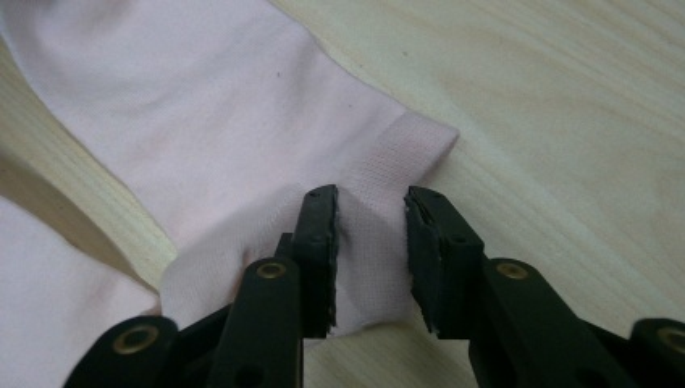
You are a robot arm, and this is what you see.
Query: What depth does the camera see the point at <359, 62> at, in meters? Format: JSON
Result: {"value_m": 0.123}
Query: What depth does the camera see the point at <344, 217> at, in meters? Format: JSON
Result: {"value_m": 0.091}
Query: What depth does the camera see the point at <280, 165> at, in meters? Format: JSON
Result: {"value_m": 0.097}
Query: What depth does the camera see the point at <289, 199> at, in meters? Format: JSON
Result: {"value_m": 0.094}
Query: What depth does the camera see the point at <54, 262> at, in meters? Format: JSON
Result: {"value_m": 0.112}
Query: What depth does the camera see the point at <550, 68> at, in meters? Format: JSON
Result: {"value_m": 0.119}
